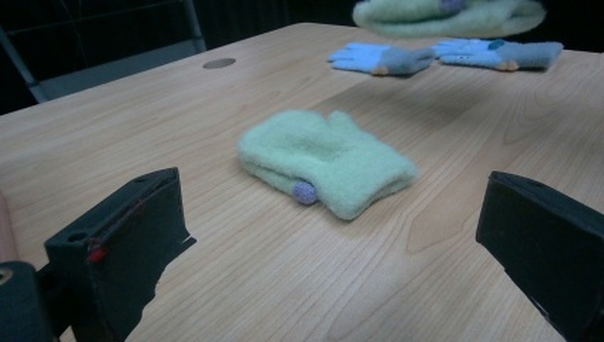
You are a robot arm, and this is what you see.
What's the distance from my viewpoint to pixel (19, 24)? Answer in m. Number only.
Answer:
1.123
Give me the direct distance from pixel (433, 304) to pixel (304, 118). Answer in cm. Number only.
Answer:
14.7
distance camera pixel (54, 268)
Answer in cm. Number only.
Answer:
6.1
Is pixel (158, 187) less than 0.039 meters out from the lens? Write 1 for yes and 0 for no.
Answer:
0
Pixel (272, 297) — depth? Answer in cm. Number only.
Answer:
14.3
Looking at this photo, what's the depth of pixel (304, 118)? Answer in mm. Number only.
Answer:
229
